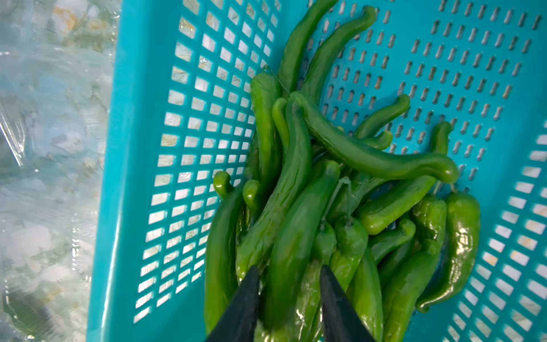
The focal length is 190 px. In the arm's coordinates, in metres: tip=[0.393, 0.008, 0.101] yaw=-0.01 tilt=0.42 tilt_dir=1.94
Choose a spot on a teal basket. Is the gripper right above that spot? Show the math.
Teal basket: at (133, 148)
Spot straight below the gripper: (283, 276)
Gap right in the picture ≈ -0.066 m
Gap up in the picture ≈ 0.059 m
Picture right, in the arm's axes = (cos(yaw), sin(yaw)) = (cos(-0.01), sin(-0.01)) = (1.000, -0.010)
Picture up, in the arm's axes = (-sin(yaw), cos(yaw)) = (0.010, 1.000)
Move = gap right × picture right + gap up × picture up = -0.066 × (1.000, -0.010) + 0.059 × (0.010, 1.000) = (-0.065, 0.060) m
Goal = tip + move = (0.393, 0.008) + (-0.065, 0.060) = (0.328, 0.068) m
Length of the move = √((-0.065)² + 0.060²) = 0.088 m
Lined up (within 0.02 m)? 0.088 ≥ 0.02, so no
